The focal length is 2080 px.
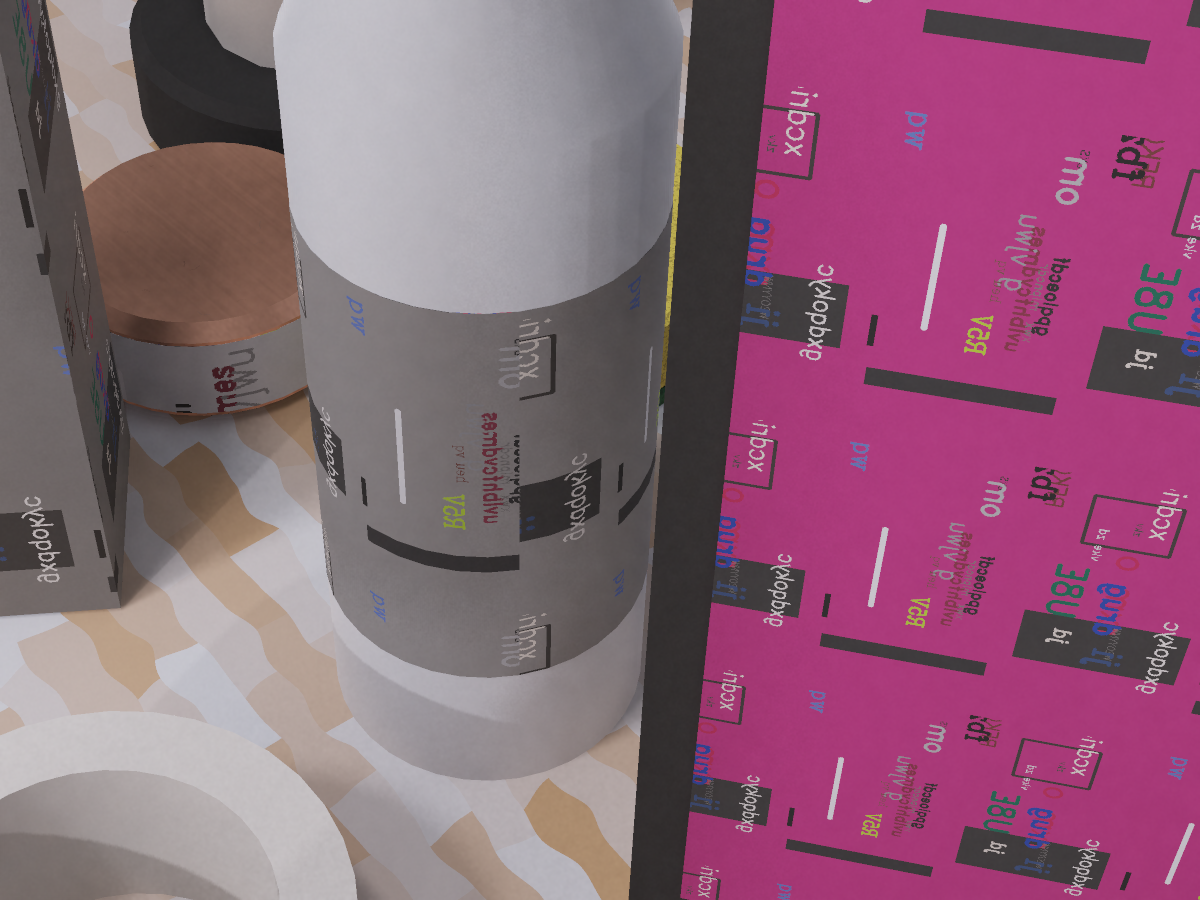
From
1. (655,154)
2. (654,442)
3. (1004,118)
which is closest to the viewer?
(1004,118)

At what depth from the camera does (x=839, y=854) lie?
33.7 cm

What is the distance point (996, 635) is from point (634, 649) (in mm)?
211

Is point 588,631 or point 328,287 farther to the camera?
point 588,631

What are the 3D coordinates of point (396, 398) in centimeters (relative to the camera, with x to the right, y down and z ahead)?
(-4.0, -1.0, 40.6)

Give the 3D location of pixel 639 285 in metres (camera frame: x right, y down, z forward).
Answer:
(0.008, -0.032, 0.402)

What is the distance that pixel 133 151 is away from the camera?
654 mm

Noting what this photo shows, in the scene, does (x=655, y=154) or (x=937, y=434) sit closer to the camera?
(x=937, y=434)

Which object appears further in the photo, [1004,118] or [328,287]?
[328,287]

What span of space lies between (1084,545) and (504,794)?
242 millimetres

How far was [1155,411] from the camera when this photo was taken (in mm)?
256

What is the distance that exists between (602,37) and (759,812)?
0.14m

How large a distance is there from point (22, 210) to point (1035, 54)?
0.27 metres

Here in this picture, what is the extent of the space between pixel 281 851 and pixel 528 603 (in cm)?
7.4

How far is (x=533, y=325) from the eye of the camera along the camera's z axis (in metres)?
0.39

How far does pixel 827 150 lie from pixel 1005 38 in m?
0.03

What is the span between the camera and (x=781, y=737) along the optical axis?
31.8 cm

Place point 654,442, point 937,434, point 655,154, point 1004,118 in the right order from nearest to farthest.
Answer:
point 1004,118
point 937,434
point 655,154
point 654,442

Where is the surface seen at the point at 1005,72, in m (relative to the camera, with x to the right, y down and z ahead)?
(0.044, -0.041, 0.226)

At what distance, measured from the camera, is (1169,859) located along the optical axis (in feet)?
1.05

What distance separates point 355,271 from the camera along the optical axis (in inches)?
15.23

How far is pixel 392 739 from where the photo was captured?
49.3 centimetres

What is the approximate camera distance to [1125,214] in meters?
0.24
